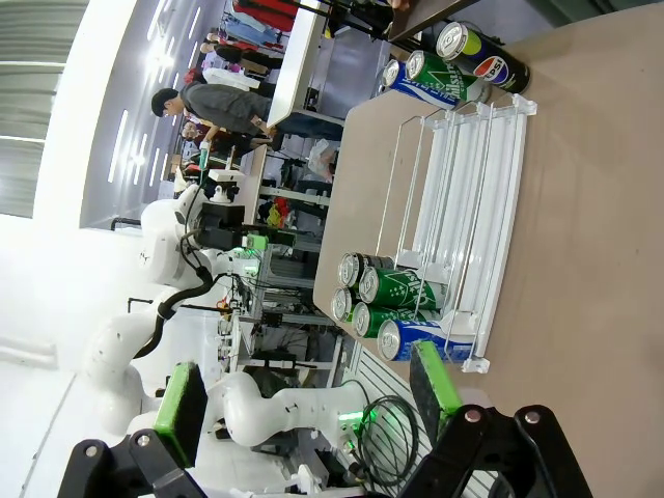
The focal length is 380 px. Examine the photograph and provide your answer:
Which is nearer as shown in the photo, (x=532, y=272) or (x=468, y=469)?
(x=468, y=469)

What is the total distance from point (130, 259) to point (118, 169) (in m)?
1.298

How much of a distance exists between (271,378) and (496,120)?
7.881 ft

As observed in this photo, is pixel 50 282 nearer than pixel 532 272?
No

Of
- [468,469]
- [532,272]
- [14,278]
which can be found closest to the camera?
[468,469]

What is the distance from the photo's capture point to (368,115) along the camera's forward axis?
3.060 feet

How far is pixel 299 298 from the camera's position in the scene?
3015 millimetres

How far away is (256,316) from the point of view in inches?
104.83

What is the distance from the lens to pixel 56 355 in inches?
133.04

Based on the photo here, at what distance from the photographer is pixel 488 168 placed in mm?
514

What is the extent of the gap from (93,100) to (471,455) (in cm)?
444.3

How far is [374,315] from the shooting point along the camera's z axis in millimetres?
516

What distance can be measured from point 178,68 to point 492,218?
527.1cm

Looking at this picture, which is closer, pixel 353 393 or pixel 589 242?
pixel 589 242

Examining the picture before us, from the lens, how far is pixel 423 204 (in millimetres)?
655

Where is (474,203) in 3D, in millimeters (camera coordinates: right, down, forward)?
(212, -80, 534)

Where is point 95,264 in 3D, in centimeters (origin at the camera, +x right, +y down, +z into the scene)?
(-252.0, 7.3, 349.4)

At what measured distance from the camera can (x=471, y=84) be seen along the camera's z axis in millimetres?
514

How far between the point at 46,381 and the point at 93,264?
144.4 centimetres

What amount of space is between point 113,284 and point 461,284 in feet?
13.014

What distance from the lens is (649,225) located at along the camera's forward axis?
0.932 ft

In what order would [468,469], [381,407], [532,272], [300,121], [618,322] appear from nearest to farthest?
[468,469]
[618,322]
[532,272]
[381,407]
[300,121]

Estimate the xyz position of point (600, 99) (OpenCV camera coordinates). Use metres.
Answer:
(0.317, -0.187, 0.340)
